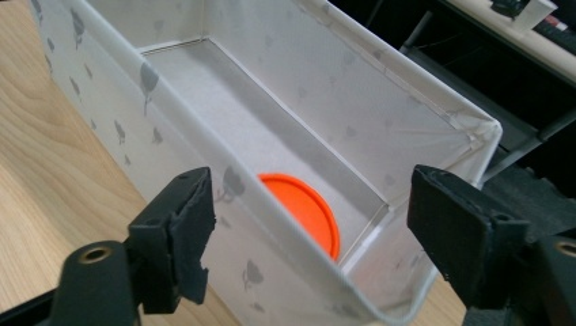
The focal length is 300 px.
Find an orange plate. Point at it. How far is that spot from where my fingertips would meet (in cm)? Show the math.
Where the fingertips would meet: at (310, 180), depth: about 11.2 cm
Orange plate: at (299, 197), depth: about 36.2 cm
Ahead = object depth - fingertip depth = 36.2 - 11.2 = 25.0 cm
Right of the fingertips: about 0.6 cm
Down from the fingertips: about 3.6 cm
Straight-line distance = sqrt(ahead^2 + right^2 + down^2) = sqrt(25.0^2 + 0.6^2 + 3.6^2) = 25.3 cm
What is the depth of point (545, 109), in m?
1.351
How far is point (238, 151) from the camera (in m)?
0.418
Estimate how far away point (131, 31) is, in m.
0.444
